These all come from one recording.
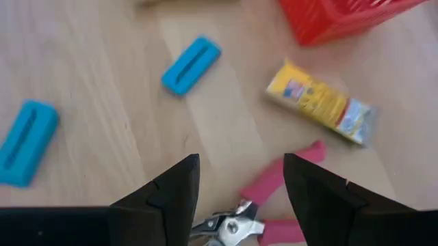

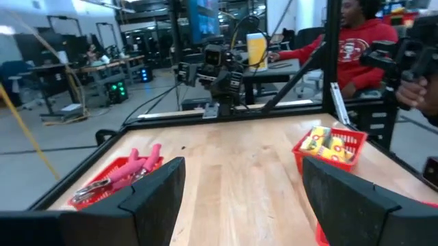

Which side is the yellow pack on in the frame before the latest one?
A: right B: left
A
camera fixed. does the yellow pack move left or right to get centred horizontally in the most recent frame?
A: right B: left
B
